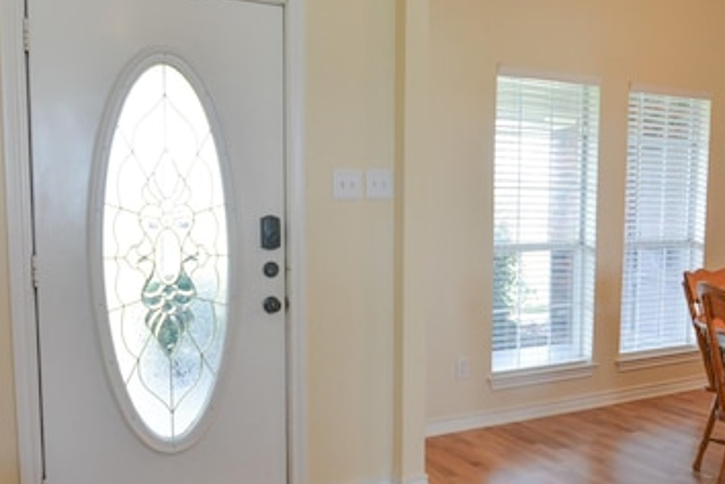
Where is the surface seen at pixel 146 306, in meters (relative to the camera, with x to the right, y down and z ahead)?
(-0.82, 0.25, 2.49)

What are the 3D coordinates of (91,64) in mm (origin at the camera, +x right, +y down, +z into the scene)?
(-959, -623, 2368)

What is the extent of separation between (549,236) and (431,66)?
4.32 ft

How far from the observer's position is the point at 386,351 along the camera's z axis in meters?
2.95

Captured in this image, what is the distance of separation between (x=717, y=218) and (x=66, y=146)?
4419 mm

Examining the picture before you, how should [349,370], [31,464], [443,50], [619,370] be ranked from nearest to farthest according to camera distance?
[31,464]
[349,370]
[443,50]
[619,370]

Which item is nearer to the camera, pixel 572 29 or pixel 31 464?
pixel 31 464

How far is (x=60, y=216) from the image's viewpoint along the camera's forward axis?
2350mm

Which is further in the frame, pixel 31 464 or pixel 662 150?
pixel 662 150

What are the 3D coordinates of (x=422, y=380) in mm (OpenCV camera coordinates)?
(274, 629, 2985)

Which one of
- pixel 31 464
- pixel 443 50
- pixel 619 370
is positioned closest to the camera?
pixel 31 464

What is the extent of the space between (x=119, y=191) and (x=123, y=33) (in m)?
0.57

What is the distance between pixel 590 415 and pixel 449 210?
1.65 metres

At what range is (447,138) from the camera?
3793mm

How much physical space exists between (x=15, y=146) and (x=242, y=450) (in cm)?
142

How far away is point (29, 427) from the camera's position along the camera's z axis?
2.30 meters

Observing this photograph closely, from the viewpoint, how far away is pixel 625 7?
433 centimetres

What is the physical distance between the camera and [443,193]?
381cm

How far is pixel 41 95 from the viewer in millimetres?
2303

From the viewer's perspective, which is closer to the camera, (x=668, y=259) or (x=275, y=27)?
(x=275, y=27)

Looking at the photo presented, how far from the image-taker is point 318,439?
282 cm

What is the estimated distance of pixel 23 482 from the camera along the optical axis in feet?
7.54

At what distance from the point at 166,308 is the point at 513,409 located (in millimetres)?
2408
